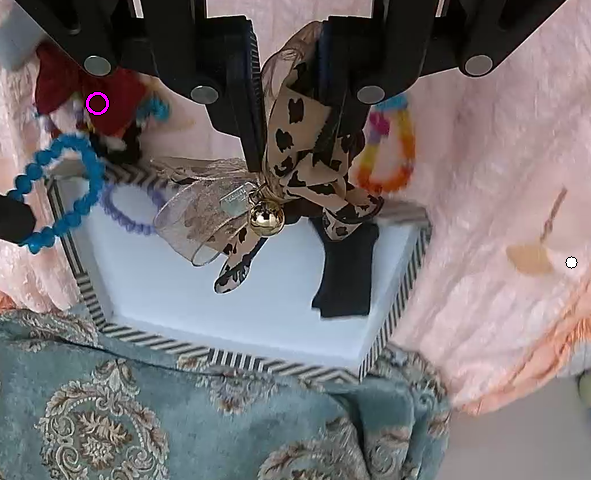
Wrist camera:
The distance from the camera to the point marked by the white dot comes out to 286 mm.
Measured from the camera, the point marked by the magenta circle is 209 mm away.
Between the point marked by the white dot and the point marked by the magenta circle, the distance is 453 mm.
